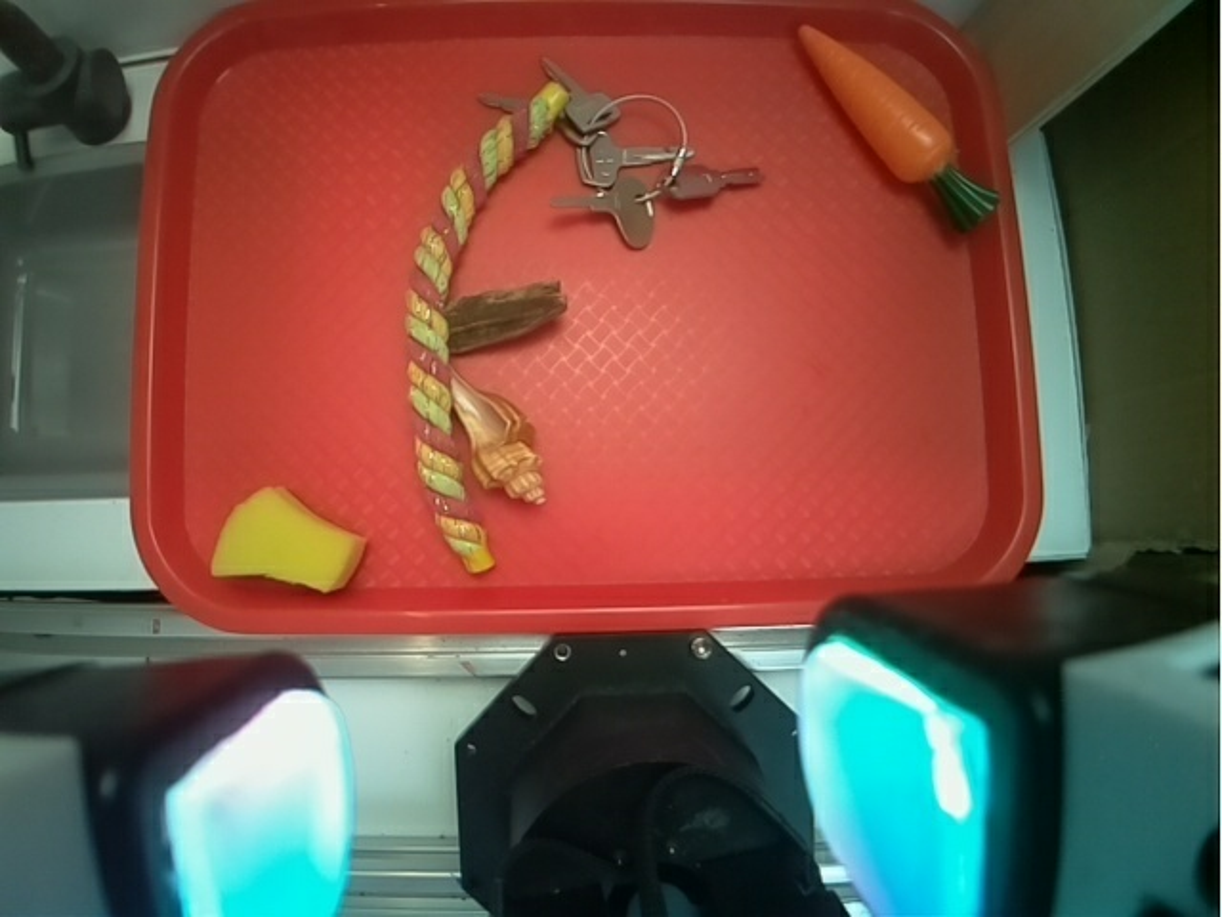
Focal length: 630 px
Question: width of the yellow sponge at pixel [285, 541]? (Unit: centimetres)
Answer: Somewhere near 3 centimetres.

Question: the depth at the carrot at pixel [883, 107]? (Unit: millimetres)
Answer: Looks like 280 millimetres.

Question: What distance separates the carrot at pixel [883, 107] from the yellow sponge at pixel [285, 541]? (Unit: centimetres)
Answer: I get 33 centimetres.

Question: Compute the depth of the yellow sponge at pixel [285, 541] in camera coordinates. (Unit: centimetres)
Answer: Roughly 26 centimetres from the viewpoint.

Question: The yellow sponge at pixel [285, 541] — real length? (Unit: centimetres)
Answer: Maybe 6 centimetres.

